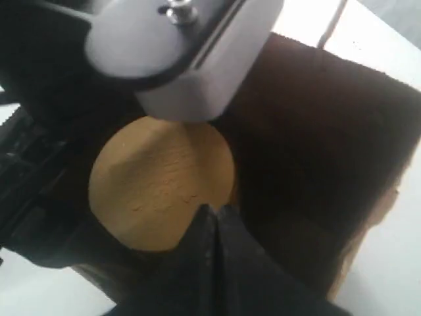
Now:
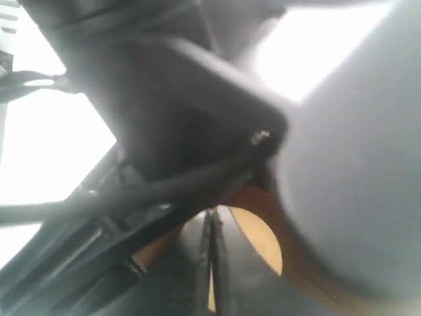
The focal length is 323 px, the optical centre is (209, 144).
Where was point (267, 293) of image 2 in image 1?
on the gripper
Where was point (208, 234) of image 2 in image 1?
on the gripper
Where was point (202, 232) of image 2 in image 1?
on the gripper
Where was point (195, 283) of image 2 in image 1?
on the gripper
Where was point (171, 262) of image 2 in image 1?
on the gripper
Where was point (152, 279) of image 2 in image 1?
on the gripper
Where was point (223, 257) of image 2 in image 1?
on the gripper
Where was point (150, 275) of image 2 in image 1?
on the gripper
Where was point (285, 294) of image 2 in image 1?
on the gripper
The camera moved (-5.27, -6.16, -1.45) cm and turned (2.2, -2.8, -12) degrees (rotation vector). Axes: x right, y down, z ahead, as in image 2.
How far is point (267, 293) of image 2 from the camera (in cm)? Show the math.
Match in image 1: it moves with the camera, so can't triangulate
Depth ≈ 6.6 cm
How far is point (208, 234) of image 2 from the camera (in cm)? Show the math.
Match in image 1: it moves with the camera, so can't triangulate
Depth ≈ 9.5 cm
